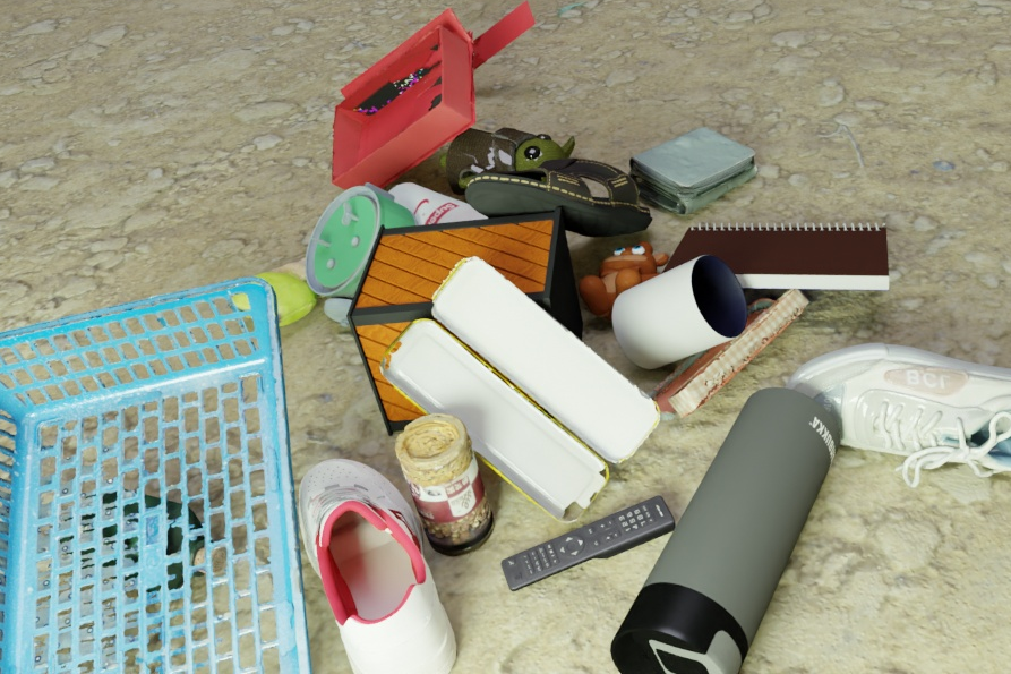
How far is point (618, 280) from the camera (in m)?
1.022
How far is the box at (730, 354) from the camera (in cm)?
95.3
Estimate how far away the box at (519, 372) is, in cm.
84.1
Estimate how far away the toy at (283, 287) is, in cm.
112.3
